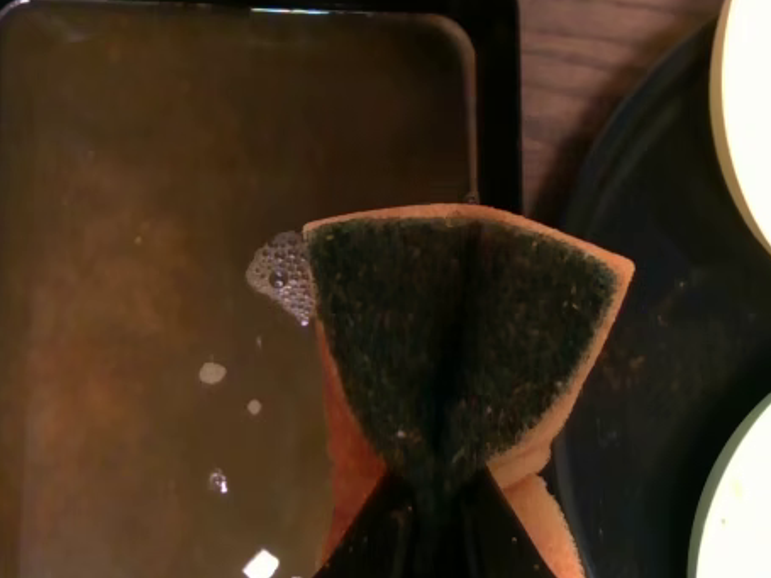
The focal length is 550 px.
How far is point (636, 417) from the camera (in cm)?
21.2
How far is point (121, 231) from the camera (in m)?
0.195
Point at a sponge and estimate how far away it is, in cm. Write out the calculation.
Position in the image: (470, 300)
Edges: (460, 205), (504, 475)
Size in pixels = sqrt((504 - 460)^2 + (475 - 205)^2) = 274 px
Real size ≈ 4.2 cm
Distance = focal length * real size / size in pixels = 550 * 4.2 / 274 = 8.4 cm
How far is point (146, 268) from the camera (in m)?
0.195
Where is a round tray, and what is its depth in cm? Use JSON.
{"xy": [726, 327], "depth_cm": 21.9}
